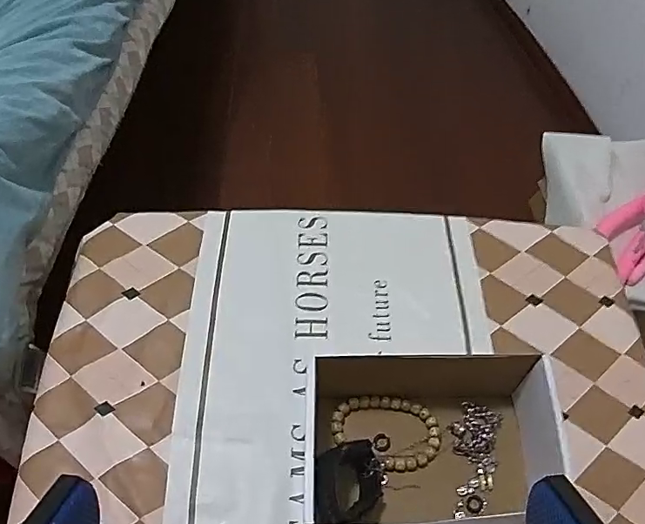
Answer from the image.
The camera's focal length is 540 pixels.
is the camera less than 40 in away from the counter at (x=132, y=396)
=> Yes
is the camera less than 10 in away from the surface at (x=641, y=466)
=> No
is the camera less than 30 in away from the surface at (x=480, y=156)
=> No
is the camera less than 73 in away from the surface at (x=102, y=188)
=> Yes
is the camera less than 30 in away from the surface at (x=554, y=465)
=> Yes
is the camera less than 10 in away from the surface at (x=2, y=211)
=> No
